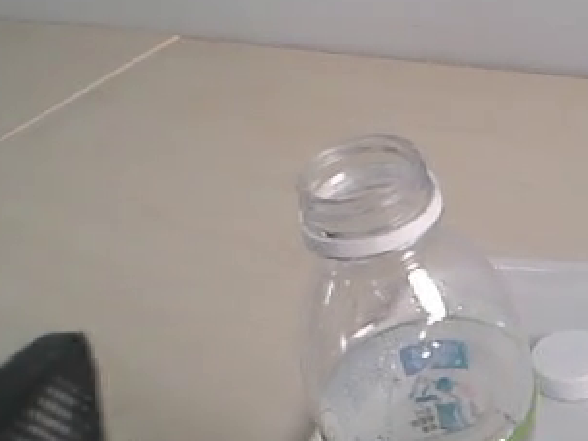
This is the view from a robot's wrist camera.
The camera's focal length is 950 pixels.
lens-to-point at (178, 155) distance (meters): 0.794
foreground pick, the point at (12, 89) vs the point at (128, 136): point at (128, 136)
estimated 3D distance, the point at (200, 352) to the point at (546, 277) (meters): 0.457
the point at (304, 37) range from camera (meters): 0.898
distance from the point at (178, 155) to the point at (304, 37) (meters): 0.190
